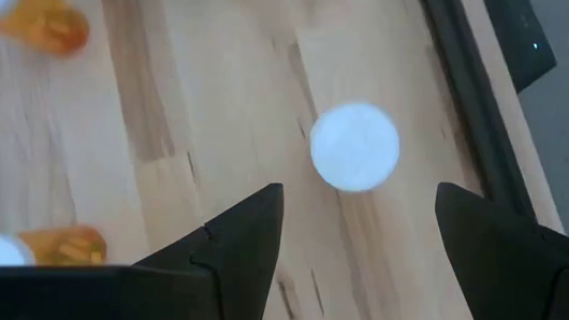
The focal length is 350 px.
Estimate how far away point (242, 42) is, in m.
0.252
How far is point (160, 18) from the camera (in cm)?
25.4
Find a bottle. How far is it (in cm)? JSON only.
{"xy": [27, 12], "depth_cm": 20.1}
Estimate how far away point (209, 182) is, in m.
0.237
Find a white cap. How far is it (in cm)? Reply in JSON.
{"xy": [353, 135], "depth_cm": 17.6}
